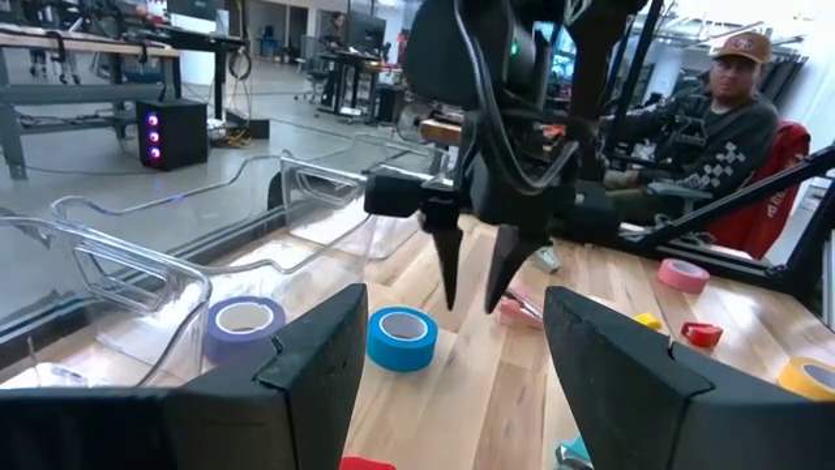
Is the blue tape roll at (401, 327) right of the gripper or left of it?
left

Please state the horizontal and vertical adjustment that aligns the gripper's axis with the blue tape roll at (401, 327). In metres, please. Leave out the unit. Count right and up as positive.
[-0.028, -0.145]

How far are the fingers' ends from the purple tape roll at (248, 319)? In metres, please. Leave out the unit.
0.276

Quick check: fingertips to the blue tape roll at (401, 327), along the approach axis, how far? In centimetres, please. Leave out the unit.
22.8

